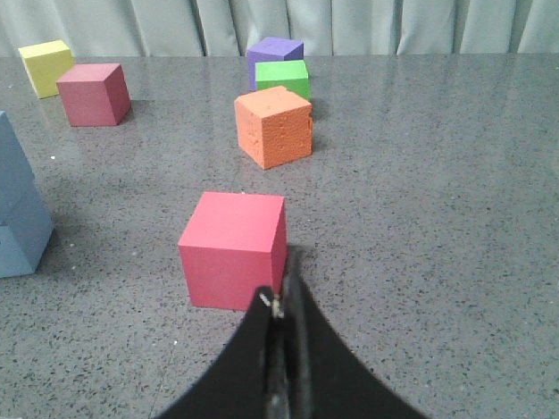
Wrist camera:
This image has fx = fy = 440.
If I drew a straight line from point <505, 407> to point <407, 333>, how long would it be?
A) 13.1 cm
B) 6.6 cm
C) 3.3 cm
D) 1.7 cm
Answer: B
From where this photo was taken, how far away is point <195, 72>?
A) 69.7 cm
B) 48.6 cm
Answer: A
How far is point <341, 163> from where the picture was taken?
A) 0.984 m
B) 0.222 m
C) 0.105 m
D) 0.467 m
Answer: D
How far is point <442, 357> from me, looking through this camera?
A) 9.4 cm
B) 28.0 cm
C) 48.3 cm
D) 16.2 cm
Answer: B
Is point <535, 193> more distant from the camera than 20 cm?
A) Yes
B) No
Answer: A
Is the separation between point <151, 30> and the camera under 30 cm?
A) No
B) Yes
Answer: A
